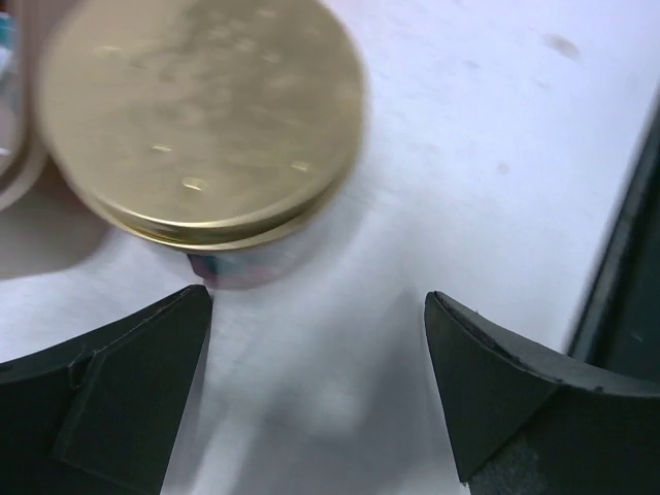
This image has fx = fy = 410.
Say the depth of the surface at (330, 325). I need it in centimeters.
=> 15.8
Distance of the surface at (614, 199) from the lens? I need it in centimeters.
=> 19.2
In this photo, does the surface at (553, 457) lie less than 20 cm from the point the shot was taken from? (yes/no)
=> yes
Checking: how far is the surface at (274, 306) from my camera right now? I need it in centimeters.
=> 15.6
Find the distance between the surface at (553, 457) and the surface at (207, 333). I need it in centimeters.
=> 11.7
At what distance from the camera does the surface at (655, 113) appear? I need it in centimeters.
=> 21.1
